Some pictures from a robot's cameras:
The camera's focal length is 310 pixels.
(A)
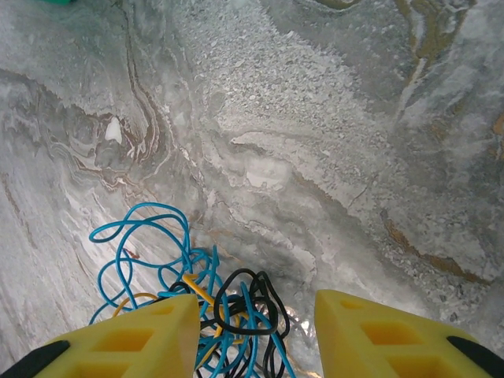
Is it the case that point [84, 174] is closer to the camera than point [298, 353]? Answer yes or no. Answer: No.
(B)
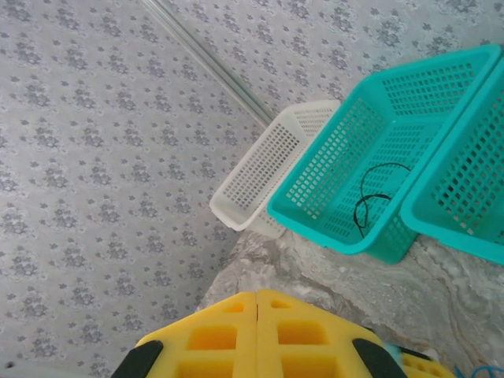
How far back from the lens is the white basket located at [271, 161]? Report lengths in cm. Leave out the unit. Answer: 85.2
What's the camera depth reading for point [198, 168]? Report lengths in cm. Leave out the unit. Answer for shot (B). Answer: 81.2
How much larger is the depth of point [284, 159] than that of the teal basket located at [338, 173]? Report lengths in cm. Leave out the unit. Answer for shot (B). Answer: 24.9
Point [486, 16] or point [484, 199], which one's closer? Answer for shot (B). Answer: point [484, 199]
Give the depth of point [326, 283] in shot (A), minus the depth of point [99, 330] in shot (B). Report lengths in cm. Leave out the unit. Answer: -54.5
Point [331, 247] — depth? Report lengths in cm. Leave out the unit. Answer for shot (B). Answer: 39.1
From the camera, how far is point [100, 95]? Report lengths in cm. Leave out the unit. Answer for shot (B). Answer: 69.3
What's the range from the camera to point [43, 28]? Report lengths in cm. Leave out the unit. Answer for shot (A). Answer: 28.5
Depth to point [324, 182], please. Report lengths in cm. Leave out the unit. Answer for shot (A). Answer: 13.1
